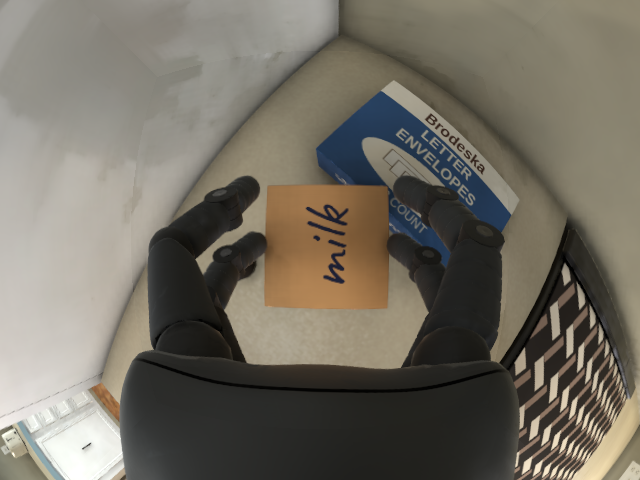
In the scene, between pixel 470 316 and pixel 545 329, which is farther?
pixel 545 329

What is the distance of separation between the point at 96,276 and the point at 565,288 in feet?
1.78

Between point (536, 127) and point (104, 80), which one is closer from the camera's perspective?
point (104, 80)

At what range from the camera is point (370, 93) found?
0.23 metres

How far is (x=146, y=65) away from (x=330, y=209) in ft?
0.52

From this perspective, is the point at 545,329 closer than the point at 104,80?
No

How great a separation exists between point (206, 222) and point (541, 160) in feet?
1.12

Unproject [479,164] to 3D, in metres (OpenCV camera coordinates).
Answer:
(0.146, -0.069, 0.180)

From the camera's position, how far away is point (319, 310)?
21.8cm

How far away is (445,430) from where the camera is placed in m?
0.02

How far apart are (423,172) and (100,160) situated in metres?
0.25

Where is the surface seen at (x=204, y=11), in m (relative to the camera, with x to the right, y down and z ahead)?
(-0.079, -0.157, 0.098)

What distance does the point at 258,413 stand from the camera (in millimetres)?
26

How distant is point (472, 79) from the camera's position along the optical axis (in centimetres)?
18.3

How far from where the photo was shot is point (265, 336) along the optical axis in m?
0.22

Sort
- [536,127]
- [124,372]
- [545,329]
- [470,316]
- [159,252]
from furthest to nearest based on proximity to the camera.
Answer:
[124,372] > [545,329] > [536,127] > [159,252] > [470,316]

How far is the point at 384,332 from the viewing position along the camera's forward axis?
0.21m

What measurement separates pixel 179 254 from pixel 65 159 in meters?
0.13

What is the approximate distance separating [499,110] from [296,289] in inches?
11.11

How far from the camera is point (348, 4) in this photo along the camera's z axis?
0.602 feet

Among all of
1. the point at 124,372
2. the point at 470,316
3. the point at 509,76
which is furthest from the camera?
the point at 124,372

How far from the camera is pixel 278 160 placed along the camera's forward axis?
0.23 m

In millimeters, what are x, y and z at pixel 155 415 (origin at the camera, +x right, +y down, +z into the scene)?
(-25, 27, 24)
